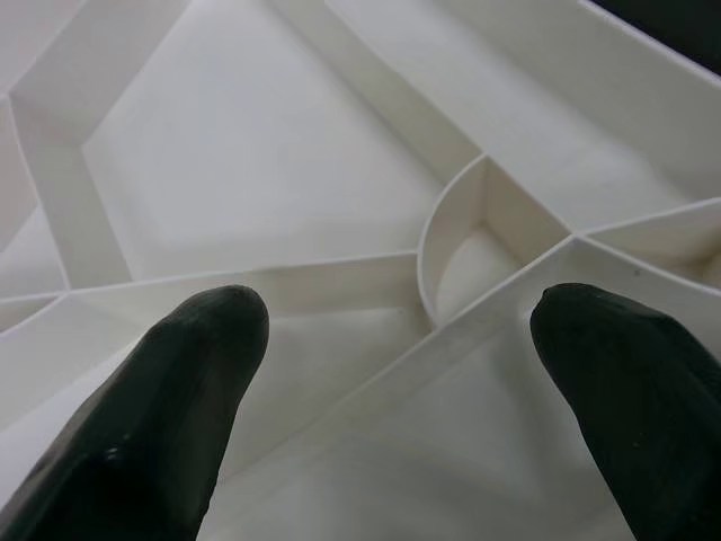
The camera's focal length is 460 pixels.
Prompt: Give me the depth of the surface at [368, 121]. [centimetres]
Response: I'd say 16.5 centimetres.

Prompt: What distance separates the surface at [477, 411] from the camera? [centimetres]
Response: 10.8 centimetres, roughly.

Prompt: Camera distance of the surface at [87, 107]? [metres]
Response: About 0.208 metres.

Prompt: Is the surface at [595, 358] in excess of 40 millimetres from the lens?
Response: yes

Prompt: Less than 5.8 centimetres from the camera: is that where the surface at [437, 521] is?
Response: no

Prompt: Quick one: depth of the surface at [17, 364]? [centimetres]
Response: The surface at [17, 364] sits about 13.1 centimetres away.

